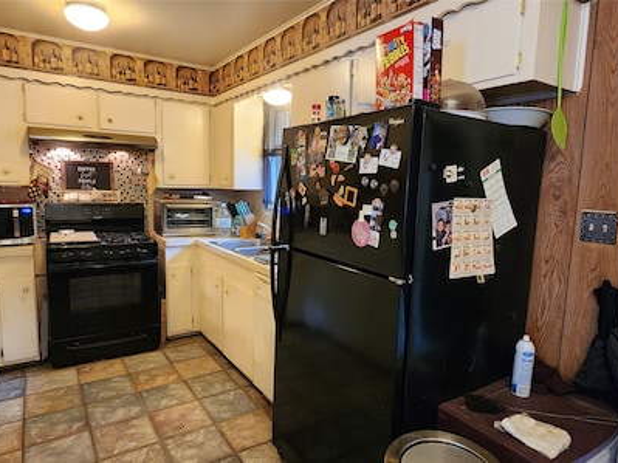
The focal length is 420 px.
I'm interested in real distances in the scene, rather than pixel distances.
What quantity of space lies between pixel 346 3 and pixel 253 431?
2431 millimetres

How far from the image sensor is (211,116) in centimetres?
394

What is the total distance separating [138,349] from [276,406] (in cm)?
170

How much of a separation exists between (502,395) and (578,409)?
0.77 ft

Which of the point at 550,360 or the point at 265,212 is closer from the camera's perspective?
the point at 550,360

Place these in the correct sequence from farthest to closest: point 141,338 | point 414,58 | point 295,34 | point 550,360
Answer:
point 141,338, point 295,34, point 550,360, point 414,58

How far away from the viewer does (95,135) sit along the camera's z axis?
11.1 feet

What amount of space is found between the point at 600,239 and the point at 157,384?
2689 mm

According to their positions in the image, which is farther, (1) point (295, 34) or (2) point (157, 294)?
(2) point (157, 294)

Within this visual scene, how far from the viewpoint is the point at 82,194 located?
3616 millimetres

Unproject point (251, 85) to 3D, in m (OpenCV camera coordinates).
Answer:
(-0.44, -1.13, 3.27)

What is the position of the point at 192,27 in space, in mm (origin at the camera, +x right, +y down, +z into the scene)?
(-803, -1416, 2933)

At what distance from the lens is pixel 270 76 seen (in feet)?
9.89

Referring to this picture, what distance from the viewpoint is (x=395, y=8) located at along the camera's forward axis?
1.99 metres

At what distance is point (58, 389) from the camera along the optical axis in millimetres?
2811

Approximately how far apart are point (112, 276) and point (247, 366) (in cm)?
128

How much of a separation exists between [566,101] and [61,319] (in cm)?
332

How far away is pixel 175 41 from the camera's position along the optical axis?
324cm

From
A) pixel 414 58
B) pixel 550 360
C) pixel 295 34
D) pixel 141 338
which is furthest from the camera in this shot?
pixel 141 338

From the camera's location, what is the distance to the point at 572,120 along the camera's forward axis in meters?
1.52

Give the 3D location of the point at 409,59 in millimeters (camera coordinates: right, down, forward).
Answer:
(330, -563, 1377)

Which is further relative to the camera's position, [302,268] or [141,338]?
[141,338]

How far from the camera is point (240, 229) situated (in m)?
3.73
